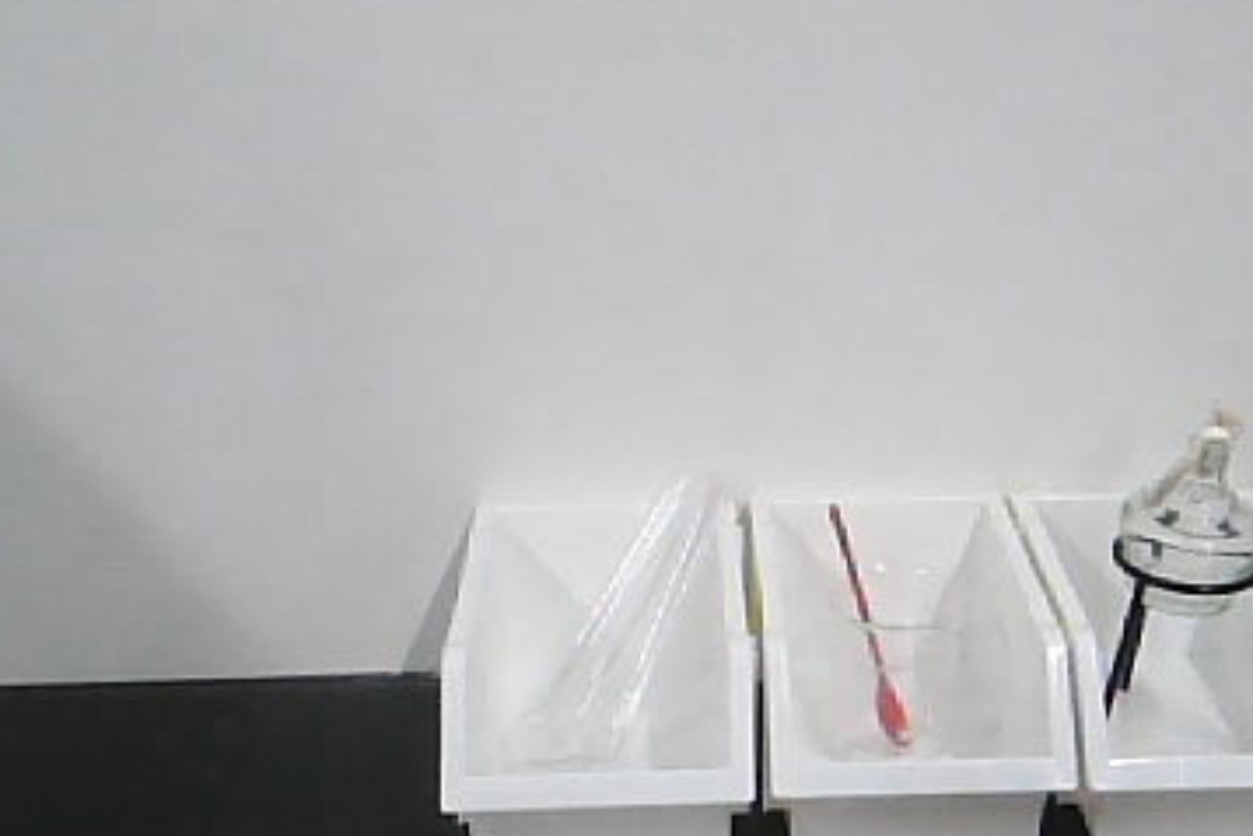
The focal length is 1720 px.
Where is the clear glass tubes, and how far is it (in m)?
(614, 610), 1.030 m
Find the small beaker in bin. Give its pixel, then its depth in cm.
(897, 666), 99.4 cm
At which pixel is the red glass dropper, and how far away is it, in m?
(890, 701), 0.985 m
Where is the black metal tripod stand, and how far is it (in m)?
(1125, 655), 1.053 m
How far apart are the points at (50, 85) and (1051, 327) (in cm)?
56.6
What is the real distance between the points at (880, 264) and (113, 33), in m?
0.430
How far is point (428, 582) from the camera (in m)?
1.042
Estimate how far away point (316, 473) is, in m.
1.008
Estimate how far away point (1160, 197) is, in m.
0.973
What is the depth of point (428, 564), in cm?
103.6
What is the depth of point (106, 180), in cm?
94.2
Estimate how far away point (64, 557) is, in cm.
103.1
